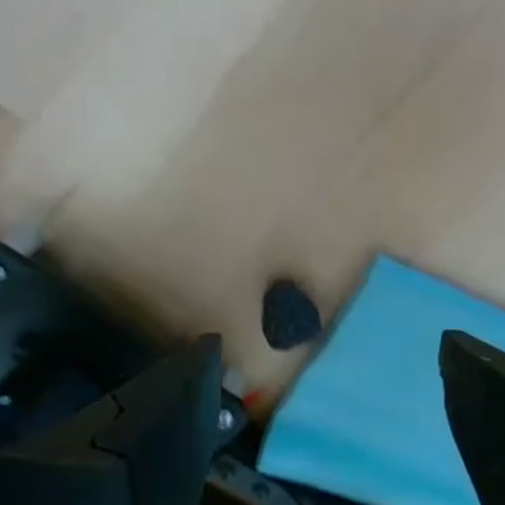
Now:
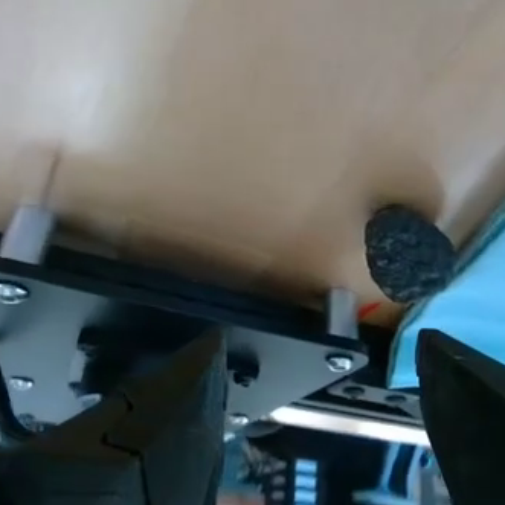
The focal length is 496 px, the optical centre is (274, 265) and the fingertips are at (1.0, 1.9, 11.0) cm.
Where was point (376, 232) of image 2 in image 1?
[272, 299]
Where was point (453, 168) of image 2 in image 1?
[323, 263]
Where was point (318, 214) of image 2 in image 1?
[232, 283]
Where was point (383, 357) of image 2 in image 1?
[255, 446]
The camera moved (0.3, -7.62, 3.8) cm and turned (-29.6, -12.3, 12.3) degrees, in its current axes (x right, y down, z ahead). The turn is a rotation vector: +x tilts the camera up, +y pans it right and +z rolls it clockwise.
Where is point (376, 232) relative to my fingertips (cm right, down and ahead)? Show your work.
Same point in image 1: (272, 299)
Lens distortion: small
Without the rotation = (272, 299) rotated by (29.6, 12.3, -12.3) degrees = (365, 12)
Shift in y = 12 - 232 = -220 px
Pixels from centre = 12 - 265 = -253 px
Depth = (focal length * move down - pixels from centre * move ahead) / shift = (496 * (-7.62) - (-253) * 3.8) / (-220) = (-3779.52 - (-961.4)) / (-220) = -2818.12 / (-220) = 12.8 cm
Right of the camera = (x - centre x) * depth / focal length = (376 - 274) * 12.8 / 496 = 2.6 cm
Down from the camera = (y - centre y) * depth / focal length = (232 - 265) * 12.8 / 496 = -0.9 cm
Offset = (right, down, depth) - fingertips = (2.6, -0.9, 12.8) - (1.0, 1.9, 11.0) = (1.6, -2.8, 1.8) cm
Would the fingertips close on that exact spot? no
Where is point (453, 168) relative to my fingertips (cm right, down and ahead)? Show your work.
Same point in image 1: (323, 263)
Lens distortion: small
Without the rotation = (323, 263) rotated by (29.6, 12.3, -12.3) degrees = (420, -53)
Shift in y = -53 - 168 = -221 px
Pixels from centre = -53 - 265 = -318 px
Depth = (focal length * move down - pixels from centre * move ahead) / shift = (496 * (-7.62) - (-318) * 3.8) / (-221) = (-3779.52 - (-1208.4)) / (-221) = -2571.12 / (-221) = 11.6 cm
Right of the camera = (x - centre x) * depth / focal length = (453 - 274) * 11.6 / 496 = 4.2 cm
Down from the camera = (y - centre y) * depth / focal length = (168 - 265) * 11.6 / 496 = -2.3 cm
Offset = (right, down, depth) - fingertips = (4.2, -2.3, 11.6) - (1.0, 1.9, 11.0) = (3.2, -4.2, 0.6) cm
Would the fingertips close on that exact spot? no
